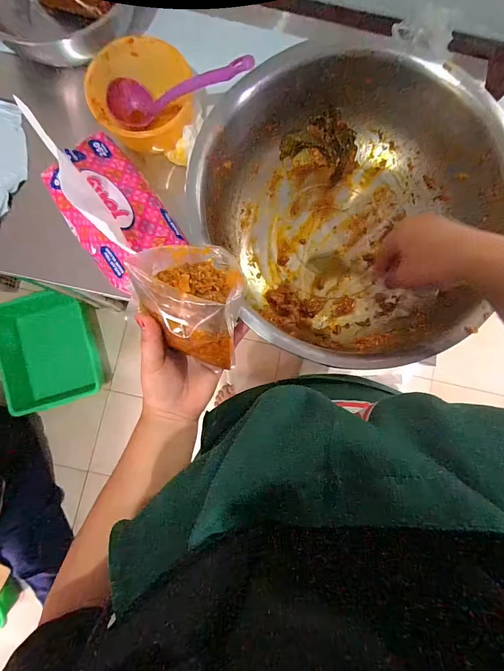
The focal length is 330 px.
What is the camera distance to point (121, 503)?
0.311 meters

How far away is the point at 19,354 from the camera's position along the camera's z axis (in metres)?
1.169

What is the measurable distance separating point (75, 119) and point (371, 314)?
0.616m

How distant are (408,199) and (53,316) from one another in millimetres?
1237

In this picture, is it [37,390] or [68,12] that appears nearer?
[68,12]

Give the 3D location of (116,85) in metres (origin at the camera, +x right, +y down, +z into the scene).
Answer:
(-0.189, -0.349, 0.462)

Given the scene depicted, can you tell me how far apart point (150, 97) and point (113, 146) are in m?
0.125

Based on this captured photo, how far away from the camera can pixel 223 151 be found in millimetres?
409

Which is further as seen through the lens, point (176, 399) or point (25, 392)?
point (25, 392)

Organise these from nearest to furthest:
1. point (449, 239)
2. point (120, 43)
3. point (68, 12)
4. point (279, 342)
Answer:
point (449, 239), point (279, 342), point (120, 43), point (68, 12)

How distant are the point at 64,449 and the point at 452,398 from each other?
1.481 metres

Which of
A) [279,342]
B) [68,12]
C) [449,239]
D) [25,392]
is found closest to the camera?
[449,239]

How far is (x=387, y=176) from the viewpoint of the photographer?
0.504 m

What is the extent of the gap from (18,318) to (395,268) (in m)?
1.266

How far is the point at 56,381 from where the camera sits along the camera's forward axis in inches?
49.17

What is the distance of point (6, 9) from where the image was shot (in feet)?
1.598

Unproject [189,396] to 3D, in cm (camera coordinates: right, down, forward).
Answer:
(-6.4, 6.3, 34.3)

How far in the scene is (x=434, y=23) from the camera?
1.611 ft

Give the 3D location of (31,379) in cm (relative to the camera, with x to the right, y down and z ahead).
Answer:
(-79.5, 15.8, 119.3)

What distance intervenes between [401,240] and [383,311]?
0.558 feet

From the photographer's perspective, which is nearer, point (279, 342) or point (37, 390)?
point (279, 342)

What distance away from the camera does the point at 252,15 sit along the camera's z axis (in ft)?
1.693

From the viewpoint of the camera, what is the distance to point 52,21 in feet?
1.764
